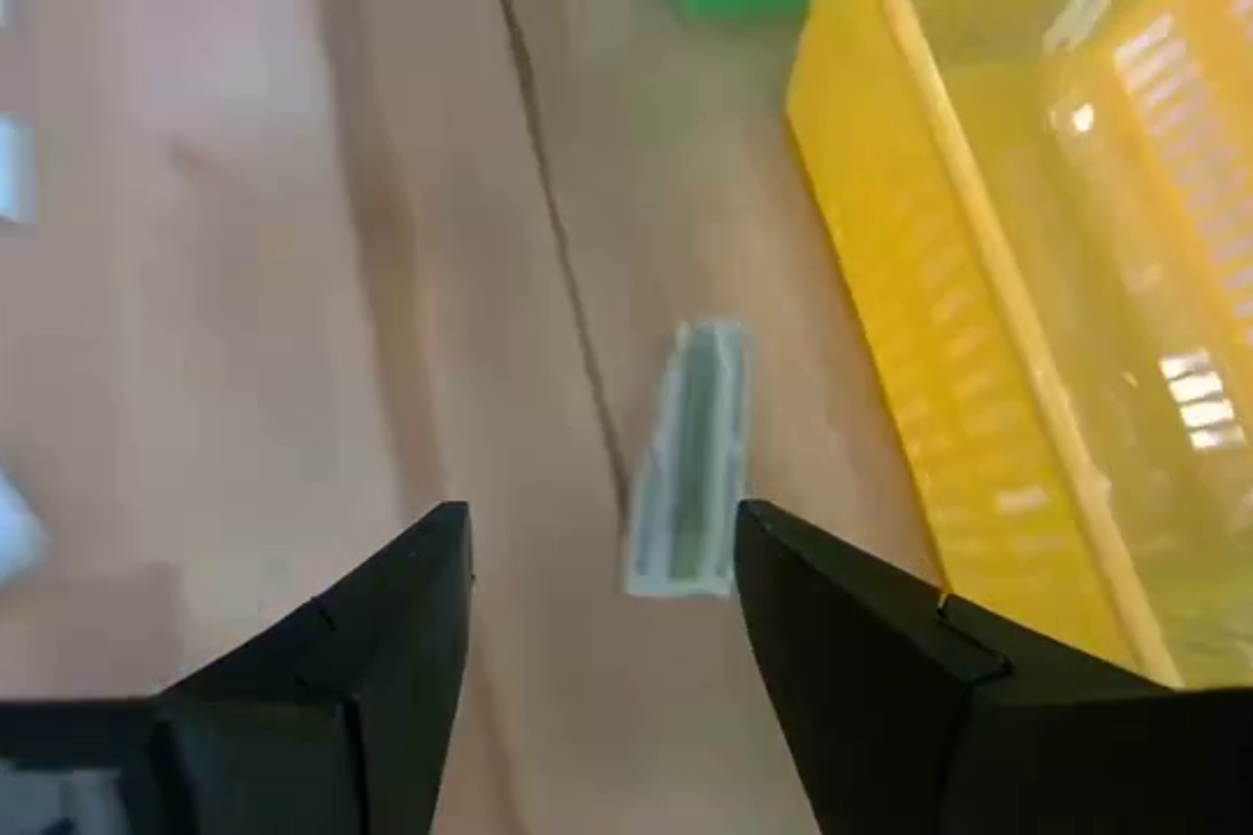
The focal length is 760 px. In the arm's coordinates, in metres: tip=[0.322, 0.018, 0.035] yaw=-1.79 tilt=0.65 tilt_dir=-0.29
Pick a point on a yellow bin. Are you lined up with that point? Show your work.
Yellow bin: pixel (1019, 302)
Spot straight below the gripper: (591, 569)
Offset right in the image ≈ 0.061 m
Offset up in the image ≈ 0.035 m
Image right, in the arm's axes = (cos(yaw), sin(yaw)) = (cos(-1.79), sin(-1.79)) = (-0.217, -0.976)
Image up, in the arm's axes = (-sin(yaw), cos(yaw)) = (0.976, -0.217)
Move = offset right * image right + offset up * image up = 0.061 * (-0.217, -0.976) + 0.035 * (0.976, -0.217) = (0.021, -0.067) m
Target = tip + move = (0.322, 0.018) + (0.021, -0.067) = (0.343, -0.049) m
Length of the move = sqrt(0.021^2 + (-0.067)^2) = 0.070 m
Lined up (within 0.02 m)? 0.070 >= 0.02, so no
